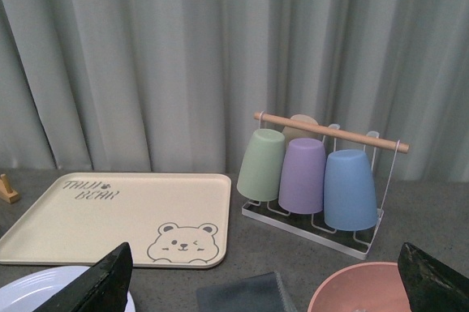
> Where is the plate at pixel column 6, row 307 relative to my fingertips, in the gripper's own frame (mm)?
Move 297 millimeters to the left, 277 millimeters down and 193 millimeters forward.
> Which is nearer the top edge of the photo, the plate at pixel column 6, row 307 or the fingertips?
The fingertips are closer to the top edge than the plate at pixel column 6, row 307.
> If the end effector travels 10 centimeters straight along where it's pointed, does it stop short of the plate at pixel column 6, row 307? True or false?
true
